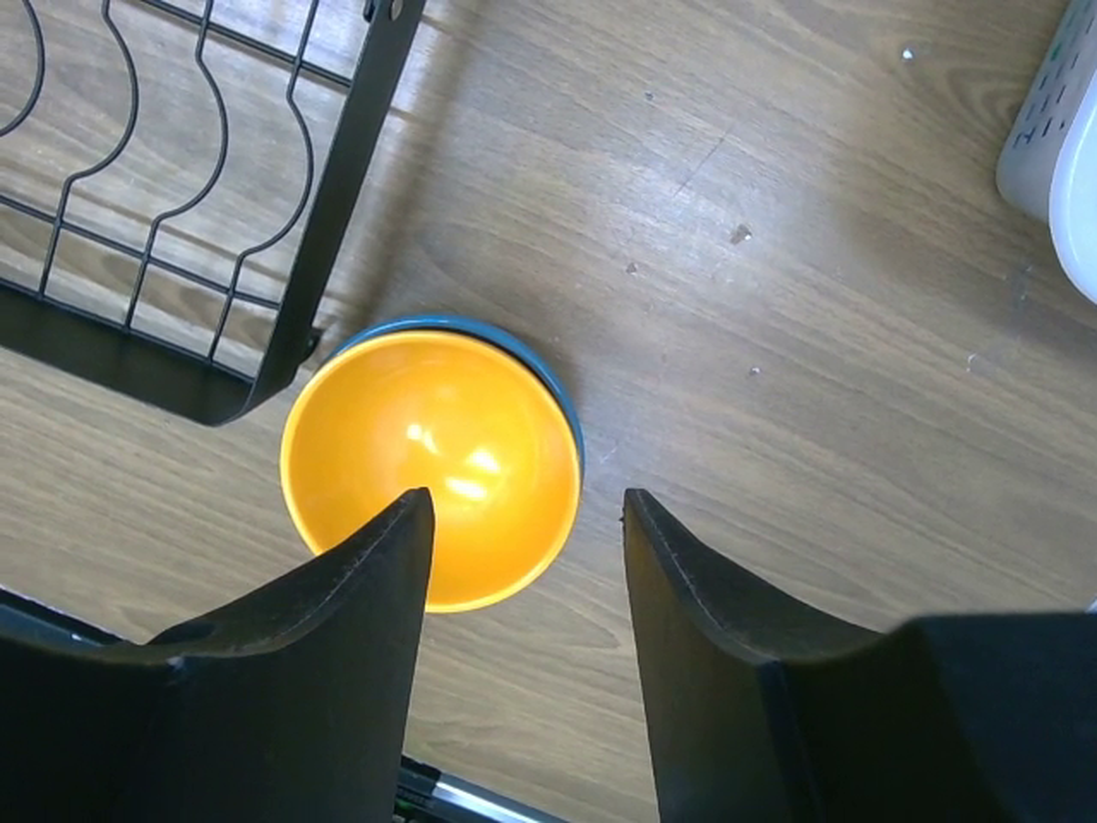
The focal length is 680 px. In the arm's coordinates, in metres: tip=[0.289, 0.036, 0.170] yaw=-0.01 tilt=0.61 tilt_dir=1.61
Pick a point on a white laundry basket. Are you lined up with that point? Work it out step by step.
White laundry basket: pixel (1068, 86)
Where the gripper would land if it went straight down: (544, 400)
Offset right in the picture: about 0.173 m
Offset up in the picture: about 0.104 m
Picture right, in the arm's axes = (cos(yaw), sin(yaw)) = (cos(-0.01), sin(-0.01)) = (1.000, -0.010)
Picture up, in the arm's axes = (-sin(yaw), cos(yaw)) = (0.010, 1.000)
Move = offset right * picture right + offset up * picture up = 0.173 * (1.000, -0.010) + 0.104 * (0.010, 1.000) = (0.174, 0.102) m
New position = tip + move = (0.289, 0.036) + (0.174, 0.102) = (0.463, 0.138) m
Length of the move = sqrt(0.174^2 + 0.102^2) = 0.202 m
Lined up (within 0.02 m)? 0.202 >= 0.02, so no
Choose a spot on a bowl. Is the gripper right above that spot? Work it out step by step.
Bowl: pixel (443, 407)
Where the gripper would land if it went straight down: (544, 400)
Offset right in the picture: about -0.044 m
Offset up in the picture: about -0.010 m
Picture right, in the arm's axes = (cos(yaw), sin(yaw)) = (cos(-0.01), sin(-0.01)) = (1.000, -0.010)
Picture up, in the arm's axes = (-sin(yaw), cos(yaw)) = (0.010, 1.000)
Move = offset right * picture right + offset up * picture up = -0.044 * (1.000, -0.010) + (-0.010) * (0.010, 1.000) = (-0.044, -0.010) m
New position = tip + move = (0.289, 0.036) + (-0.044, -0.010) = (0.245, 0.026) m
Length of the move = sqrt((-0.044)^2 + (-0.010)^2) = 0.045 m
Lined up (within 0.02 m)? 0.045 >= 0.02, so no
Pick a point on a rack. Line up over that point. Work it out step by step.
Rack: pixel (100, 342)
Where the gripper would land if it went straight down: (544, 400)
Offset right in the picture: about -0.185 m
Offset up in the picture: about 0.018 m
Picture right, in the arm's axes = (cos(yaw), sin(yaw)) = (cos(-0.01), sin(-0.01)) = (1.000, -0.010)
Picture up, in the arm's axes = (-sin(yaw), cos(yaw)) = (0.010, 1.000)
Move = offset right * picture right + offset up * picture up = -0.185 * (1.000, -0.010) + 0.018 * (0.010, 1.000) = (-0.185, 0.020) m
New position = tip + move = (0.289, 0.036) + (-0.185, 0.020) = (0.104, 0.056) m
Length of the move = sqrt((-0.185)^2 + 0.020^2) = 0.186 m
Lined up already (within 0.02 m)? 0.186 >= 0.02, so no
